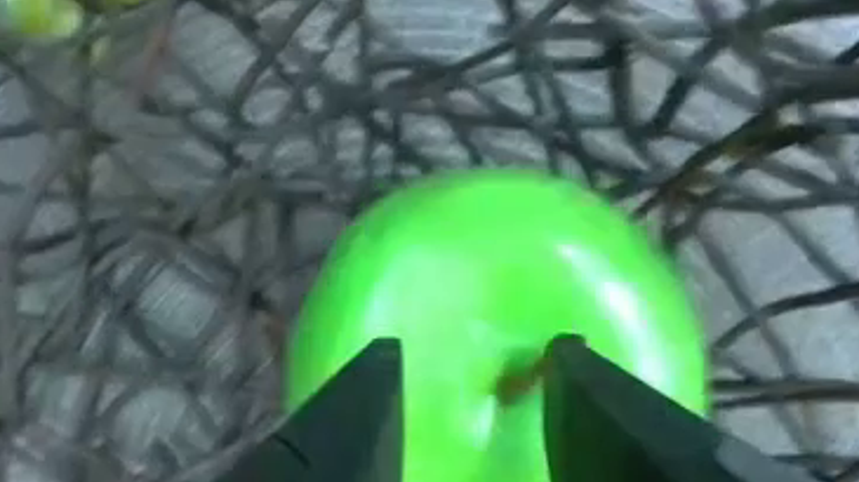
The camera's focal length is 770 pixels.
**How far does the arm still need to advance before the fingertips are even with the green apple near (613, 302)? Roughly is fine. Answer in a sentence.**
In the gripper's forward direction, the gap from the tips to the green apple near (613, 302) measures 0.02 metres.

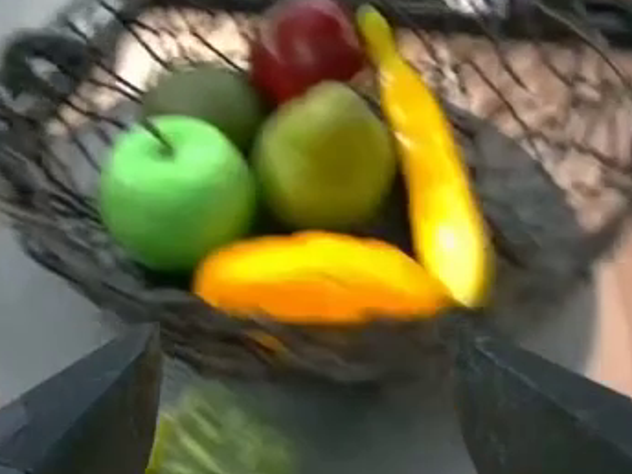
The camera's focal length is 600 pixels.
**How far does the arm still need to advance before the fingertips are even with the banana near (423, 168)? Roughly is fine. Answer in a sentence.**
In the gripper's forward direction, the gap from the tips to the banana near (423, 168) measures 0.22 metres.

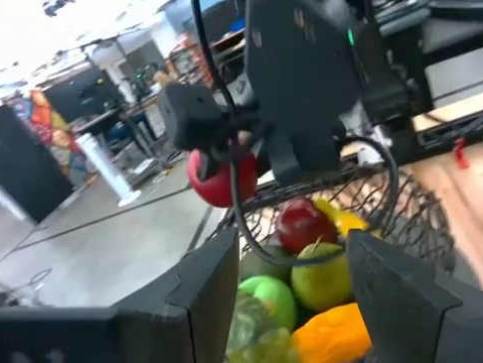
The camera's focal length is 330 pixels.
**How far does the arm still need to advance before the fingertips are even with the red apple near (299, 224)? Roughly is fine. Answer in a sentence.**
In the gripper's forward direction, the gap from the tips to the red apple near (299, 224) measures 0.29 metres.

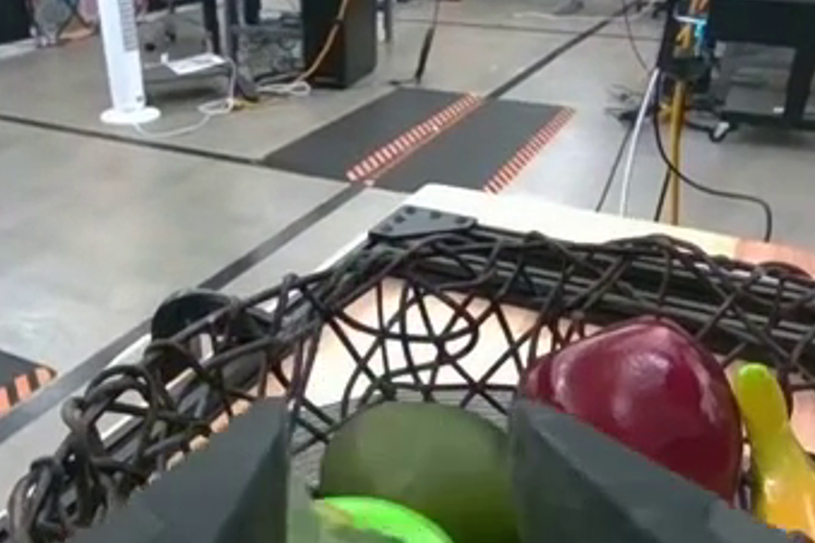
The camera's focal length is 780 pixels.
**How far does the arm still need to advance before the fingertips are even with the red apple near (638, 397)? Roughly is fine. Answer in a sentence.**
In the gripper's forward direction, the gap from the tips to the red apple near (638, 397) measures 0.14 metres.

